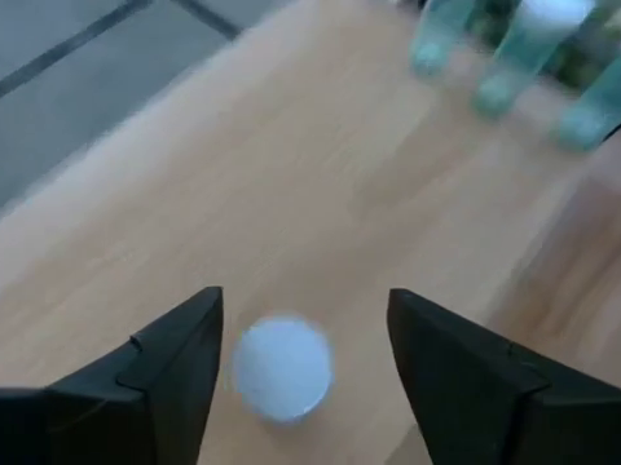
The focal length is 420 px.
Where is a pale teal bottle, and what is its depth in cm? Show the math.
Position in the image: (527, 53)
Endpoints: (507, 33), (545, 64)
Apparent span = √((545 - 507)² + (64 - 33)²) = 49 px
Physical span ≈ 2.4 cm
Distance = focal length × physical span / apparent span = 420 × 2.4 / 49 = 20.6 cm
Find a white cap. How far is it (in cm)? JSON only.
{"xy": [553, 20], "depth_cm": 17.4}
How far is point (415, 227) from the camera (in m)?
0.19
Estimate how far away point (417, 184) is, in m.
0.20
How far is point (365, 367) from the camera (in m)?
0.16
